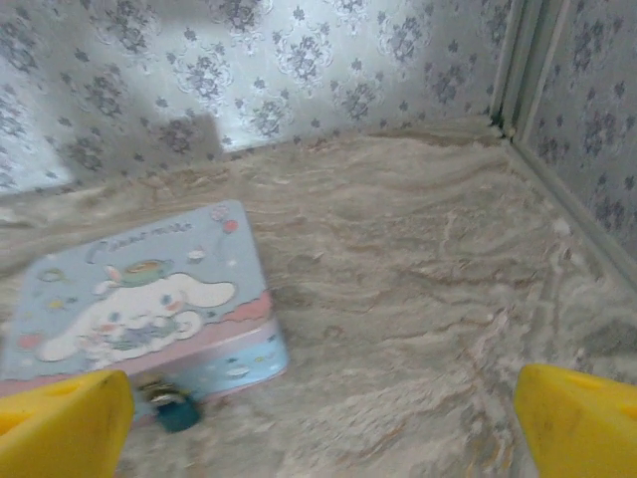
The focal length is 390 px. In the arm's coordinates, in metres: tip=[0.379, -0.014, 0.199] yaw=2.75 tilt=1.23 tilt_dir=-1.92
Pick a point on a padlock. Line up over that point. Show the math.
Padlock: at (177, 408)
Where the gripper would land: below the picture
Error right in the picture ~ -0.118 m
Error up in the picture ~ 0.064 m
Picture right, in the arm's axes = (cos(yaw), sin(yaw)) = (cos(2.75), sin(2.75)) = (-0.924, 0.382)
Picture up, in the arm's axes = (-sin(yaw), cos(yaw)) = (-0.382, -0.924)
Move = error right * picture right + error up * picture up = -0.118 * (-0.924, 0.382) + 0.064 * (-0.382, -0.924) = (0.085, -0.104) m
Target = tip + move = (0.379, -0.014) + (0.085, -0.104) = (0.464, -0.118) m
Distance to move = sqrt(0.085**2 + (-0.104)**2) = 0.134 m
Lined up to begin with (within 0.02 m)? 0.134 >= 0.02, so no
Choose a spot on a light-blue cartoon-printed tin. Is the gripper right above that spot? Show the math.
Light-blue cartoon-printed tin: at (140, 293)
Where the gripper would land: below the picture
Error right in the picture ~ -0.139 m
Error up in the picture ~ 0.123 m
Picture right, in the arm's axes = (cos(yaw), sin(yaw)) = (cos(2.75), sin(2.75)) = (-0.924, 0.382)
Picture up, in the arm's axes = (-sin(yaw), cos(yaw)) = (-0.382, -0.924)
Move = error right * picture right + error up * picture up = -0.139 * (-0.924, 0.382) + 0.123 * (-0.382, -0.924) = (0.081, -0.167) m
Target = tip + move = (0.379, -0.014) + (0.081, -0.167) = (0.460, -0.181) m
Distance to move = sqrt(0.081**2 + (-0.167)**2) = 0.186 m
Lined up (within 0.02 m)? 0.186 >= 0.02, so no
